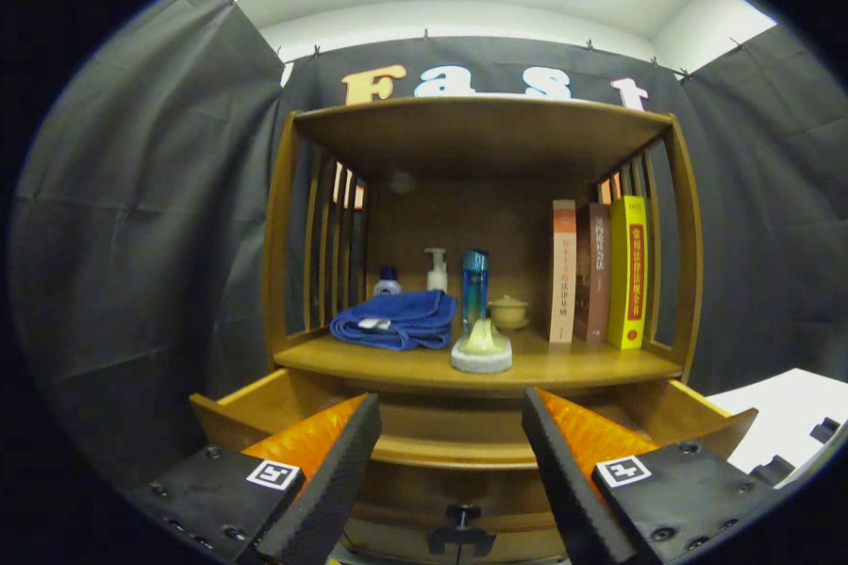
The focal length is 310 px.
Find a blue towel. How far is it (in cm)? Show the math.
Location: (417, 313)
Opposite edges: (330, 324), (452, 318)
Apparent size = √((452 - 330)² + (324 - 318)²) = 122 px
Real size ≈ 20.7 cm
Depth = focal length × real size / apparent size = 310 × 20.7 / 122 = 52.6 cm
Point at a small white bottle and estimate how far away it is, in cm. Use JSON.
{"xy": [388, 285], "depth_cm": 69.4}
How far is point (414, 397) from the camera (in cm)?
50.9
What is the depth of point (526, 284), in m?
0.708
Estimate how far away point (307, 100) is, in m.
1.186
